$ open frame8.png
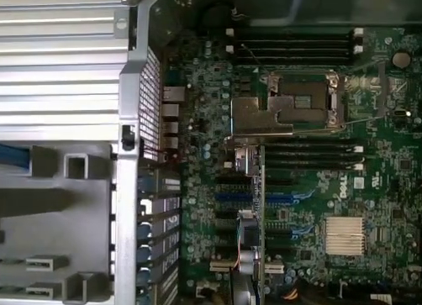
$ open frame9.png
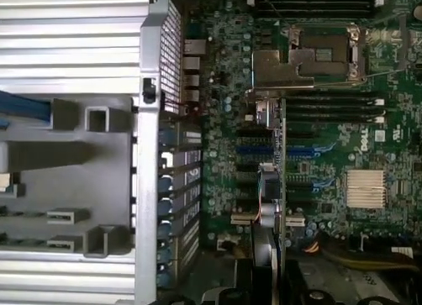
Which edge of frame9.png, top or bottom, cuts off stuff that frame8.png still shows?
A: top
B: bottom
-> A
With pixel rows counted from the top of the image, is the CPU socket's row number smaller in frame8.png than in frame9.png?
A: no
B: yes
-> A
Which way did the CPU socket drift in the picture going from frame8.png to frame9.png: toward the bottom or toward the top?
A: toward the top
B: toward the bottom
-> A
